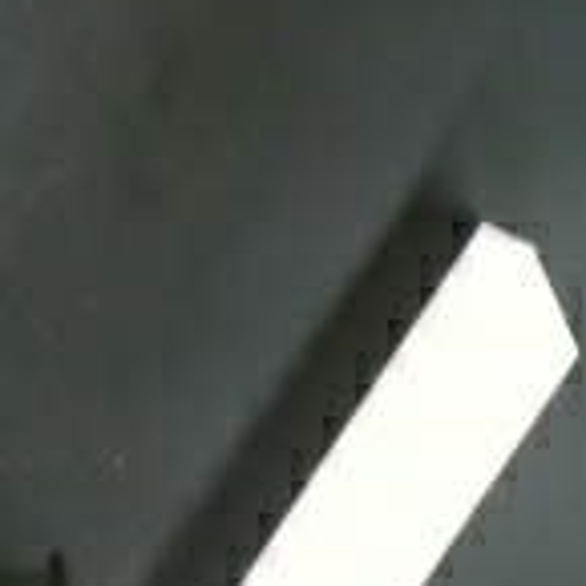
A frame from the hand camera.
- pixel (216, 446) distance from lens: 18.6 cm
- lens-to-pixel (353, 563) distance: 16.1 cm
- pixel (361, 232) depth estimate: 18.5 cm
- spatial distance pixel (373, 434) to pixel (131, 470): 7.0 cm
